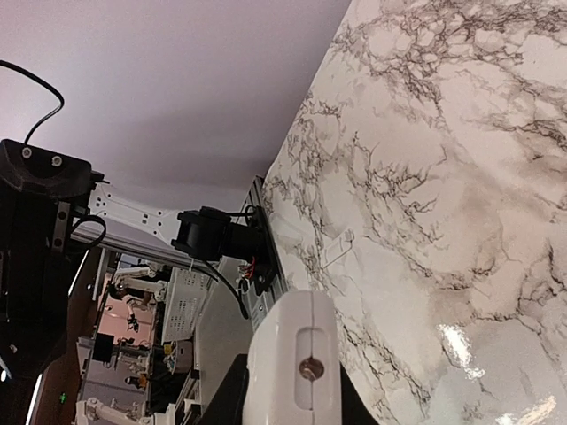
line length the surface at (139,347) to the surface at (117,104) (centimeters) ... 314.8
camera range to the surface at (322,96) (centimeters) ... 49.7
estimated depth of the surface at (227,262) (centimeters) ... 70.7
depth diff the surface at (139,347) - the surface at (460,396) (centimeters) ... 276.5
